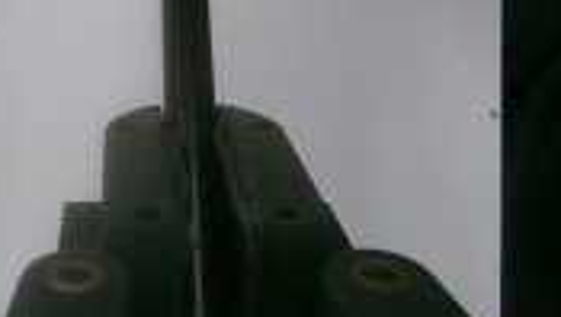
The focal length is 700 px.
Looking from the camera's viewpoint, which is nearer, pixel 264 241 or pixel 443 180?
pixel 264 241

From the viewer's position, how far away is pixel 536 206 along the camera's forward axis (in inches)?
11.30

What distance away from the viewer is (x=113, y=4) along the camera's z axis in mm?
182

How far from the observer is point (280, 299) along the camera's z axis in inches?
3.02

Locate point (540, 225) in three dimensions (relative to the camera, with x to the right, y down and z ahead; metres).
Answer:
(0.092, 0.024, 0.285)

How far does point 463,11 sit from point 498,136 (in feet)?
0.134

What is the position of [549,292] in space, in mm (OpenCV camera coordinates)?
(93, 47, 277)

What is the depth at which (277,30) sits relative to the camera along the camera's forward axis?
0.652ft

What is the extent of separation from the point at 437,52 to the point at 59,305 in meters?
0.173

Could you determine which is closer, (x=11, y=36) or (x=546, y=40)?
(x=11, y=36)

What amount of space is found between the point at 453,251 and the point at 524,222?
101 mm

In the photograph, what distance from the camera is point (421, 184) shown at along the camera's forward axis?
0.653ft

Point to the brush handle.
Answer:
[181,40]

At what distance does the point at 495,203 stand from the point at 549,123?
0.103m

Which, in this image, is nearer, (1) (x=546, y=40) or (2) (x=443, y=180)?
(2) (x=443, y=180)

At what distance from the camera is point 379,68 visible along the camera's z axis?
207 millimetres

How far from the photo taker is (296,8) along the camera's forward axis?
20.4cm

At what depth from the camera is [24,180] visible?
15.8 cm
